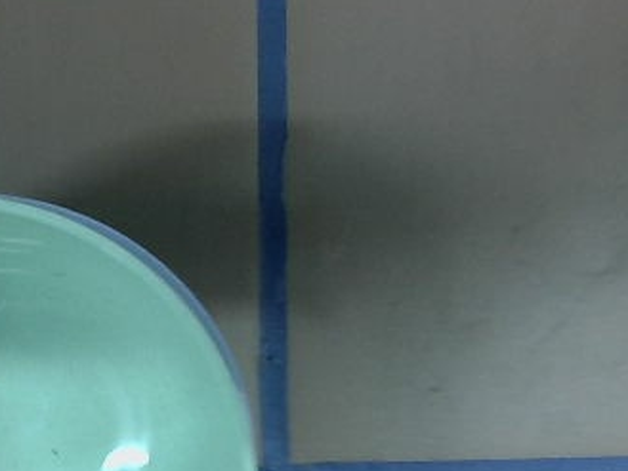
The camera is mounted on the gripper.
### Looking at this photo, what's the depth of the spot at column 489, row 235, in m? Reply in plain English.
The depth of the spot at column 489, row 235 is 0.319 m.

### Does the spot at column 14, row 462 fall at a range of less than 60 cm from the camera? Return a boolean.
True

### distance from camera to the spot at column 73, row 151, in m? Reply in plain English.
In camera coordinates, the spot at column 73, row 151 has a depth of 0.297 m.

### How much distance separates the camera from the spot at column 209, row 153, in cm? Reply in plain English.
Relative to the camera, the spot at column 209, row 153 sits at a depth of 30.3 cm.

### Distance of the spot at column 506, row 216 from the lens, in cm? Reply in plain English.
Seen from the camera, the spot at column 506, row 216 lies at a depth of 31.9 cm.

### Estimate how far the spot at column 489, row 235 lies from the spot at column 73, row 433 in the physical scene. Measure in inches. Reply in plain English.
The vector from the spot at column 73, row 433 to the spot at column 489, row 235 has a length of 6.3 in.

